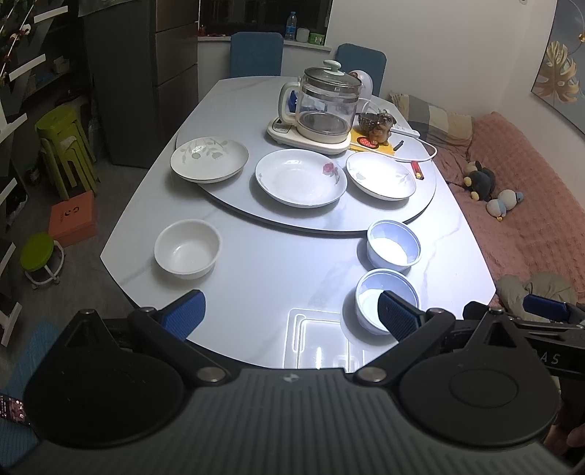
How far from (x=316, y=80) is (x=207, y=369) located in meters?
0.67

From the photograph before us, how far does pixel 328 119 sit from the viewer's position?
65.6 centimetres

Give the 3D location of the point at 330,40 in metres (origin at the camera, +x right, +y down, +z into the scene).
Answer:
(0.274, -1.355, 1.600)

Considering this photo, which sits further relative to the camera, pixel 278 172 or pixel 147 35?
pixel 147 35

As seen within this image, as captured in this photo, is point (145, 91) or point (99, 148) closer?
point (145, 91)

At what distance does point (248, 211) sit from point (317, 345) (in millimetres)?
294

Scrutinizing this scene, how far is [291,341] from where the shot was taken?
403 mm

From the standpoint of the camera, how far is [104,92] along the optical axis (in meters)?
1.35

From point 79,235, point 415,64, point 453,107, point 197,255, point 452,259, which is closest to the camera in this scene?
point 197,255

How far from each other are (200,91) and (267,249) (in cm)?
191.3

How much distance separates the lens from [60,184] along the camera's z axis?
1271 millimetres

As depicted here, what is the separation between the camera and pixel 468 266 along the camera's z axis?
1.816 feet

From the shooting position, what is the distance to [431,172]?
0.77 metres

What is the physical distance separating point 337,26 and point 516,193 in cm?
162.8

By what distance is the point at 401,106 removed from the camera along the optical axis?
68.92 inches

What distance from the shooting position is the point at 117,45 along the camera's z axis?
1.11m

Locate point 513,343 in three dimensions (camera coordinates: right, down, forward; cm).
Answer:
(7.5, 3.9, 6.4)

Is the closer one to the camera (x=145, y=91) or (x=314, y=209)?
(x=314, y=209)

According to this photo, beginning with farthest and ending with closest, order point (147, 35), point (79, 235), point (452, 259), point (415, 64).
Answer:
point (415, 64) > point (79, 235) > point (147, 35) > point (452, 259)

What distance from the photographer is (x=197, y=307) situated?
130 mm

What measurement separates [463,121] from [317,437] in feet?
7.73

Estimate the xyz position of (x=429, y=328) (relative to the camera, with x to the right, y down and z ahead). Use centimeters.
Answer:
(4.7, 3.3, 8.1)

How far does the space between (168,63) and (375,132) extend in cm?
136.6
